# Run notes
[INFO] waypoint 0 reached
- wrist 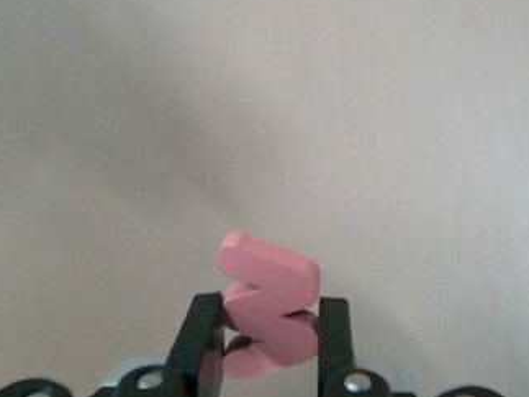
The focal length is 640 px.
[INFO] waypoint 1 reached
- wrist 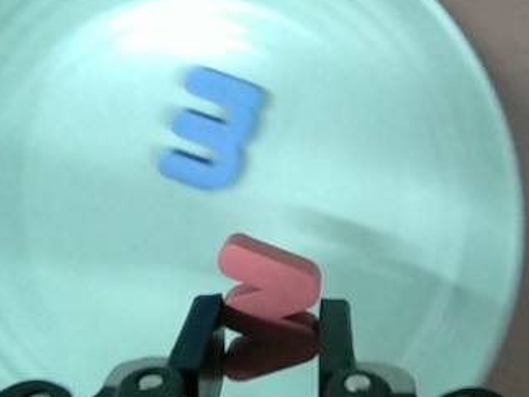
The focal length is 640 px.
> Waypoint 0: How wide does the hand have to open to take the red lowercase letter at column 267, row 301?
0.8 inches
